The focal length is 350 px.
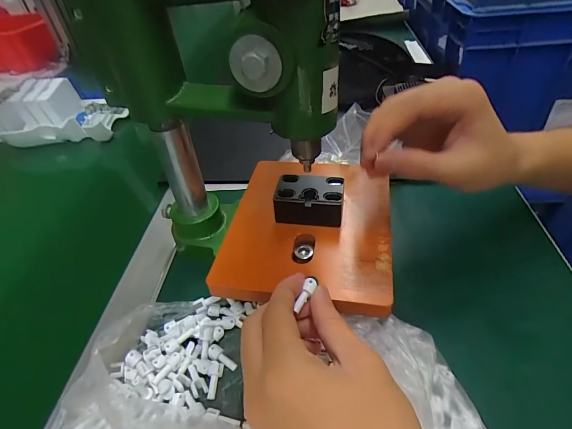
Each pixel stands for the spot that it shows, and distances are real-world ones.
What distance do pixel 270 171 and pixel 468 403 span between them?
24.3 centimetres

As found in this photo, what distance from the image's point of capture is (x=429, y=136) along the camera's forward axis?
10.41 inches

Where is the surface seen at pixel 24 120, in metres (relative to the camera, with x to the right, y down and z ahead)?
(-0.417, -0.150, 0.553)

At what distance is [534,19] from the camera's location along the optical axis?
47.8 cm

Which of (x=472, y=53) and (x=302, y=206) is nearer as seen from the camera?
(x=302, y=206)

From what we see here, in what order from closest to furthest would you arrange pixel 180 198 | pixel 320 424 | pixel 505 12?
pixel 320 424 → pixel 180 198 → pixel 505 12

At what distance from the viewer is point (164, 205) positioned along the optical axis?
331mm

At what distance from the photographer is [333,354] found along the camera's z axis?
18.6 cm

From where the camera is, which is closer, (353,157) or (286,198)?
(286,198)

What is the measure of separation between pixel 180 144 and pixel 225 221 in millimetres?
91

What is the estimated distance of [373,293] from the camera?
234 millimetres

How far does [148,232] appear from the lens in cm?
33.9

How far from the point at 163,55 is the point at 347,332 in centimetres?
20.1

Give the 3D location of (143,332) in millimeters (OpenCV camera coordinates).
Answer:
(-108, 90, 263)

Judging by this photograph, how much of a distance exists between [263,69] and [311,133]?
0.165 ft

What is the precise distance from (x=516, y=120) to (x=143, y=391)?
64.9cm

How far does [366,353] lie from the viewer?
181mm

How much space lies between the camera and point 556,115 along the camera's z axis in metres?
0.571

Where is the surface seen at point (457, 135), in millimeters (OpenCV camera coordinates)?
(113, -52, 229)

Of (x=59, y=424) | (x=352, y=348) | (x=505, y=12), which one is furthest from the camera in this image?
(x=505, y=12)

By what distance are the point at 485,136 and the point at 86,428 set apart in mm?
307

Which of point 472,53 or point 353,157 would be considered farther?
point 472,53

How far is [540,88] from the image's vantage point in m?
0.537
